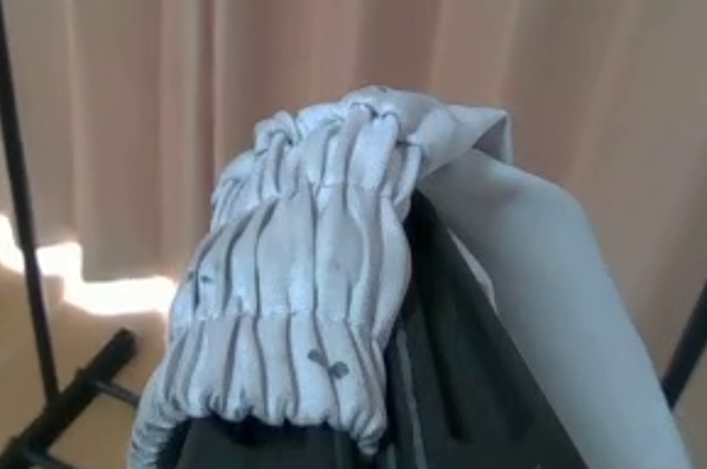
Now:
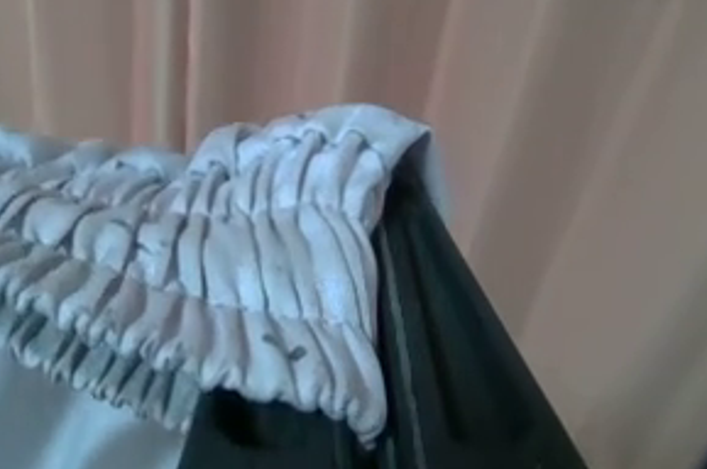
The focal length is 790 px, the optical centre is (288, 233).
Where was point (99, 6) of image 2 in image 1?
[133, 10]
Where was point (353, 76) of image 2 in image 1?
[361, 59]
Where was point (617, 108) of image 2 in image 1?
[596, 71]
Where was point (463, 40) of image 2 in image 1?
[456, 17]
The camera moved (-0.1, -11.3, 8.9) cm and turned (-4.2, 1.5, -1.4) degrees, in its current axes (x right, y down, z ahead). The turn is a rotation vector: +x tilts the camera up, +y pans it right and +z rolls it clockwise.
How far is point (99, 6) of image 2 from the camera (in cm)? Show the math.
Same point in image 1: (133, 10)
Lens distortion: small
Corrected for the turn = (133, 10) rotated by (4.2, -1.5, 1.4) degrees = (114, -60)
Shift in y = -60 - 6 = -66 px
Pixels from centre = -60 - 233 = -293 px
Depth = (focal length × move down - pixels from centre × move ahead) / shift = (790 × (-11.3) - (-293) × 8.9) / (-66) = (-8927 - (-2607.7)) / (-66) = -6319.3 / (-66) = 95.7 cm
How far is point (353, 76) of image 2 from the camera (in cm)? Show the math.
Same point in image 1: (361, 59)
Lens distortion: small
Corrected for the turn = (361, 59) rotated by (4.2, -1.5, 1.4) degrees = (346, -1)
Shift in y = -1 - 76 = -77 px
Pixels from centre = -1 - 233 = -234 px
Depth = (focal length × move down - pixels from centre × move ahead) / shift = (790 × (-11.3) - (-234) × 8.9) / (-77) = (-8927 - (-2082.6)) / (-77) = -6844.4 / (-77) = 88.9 cm
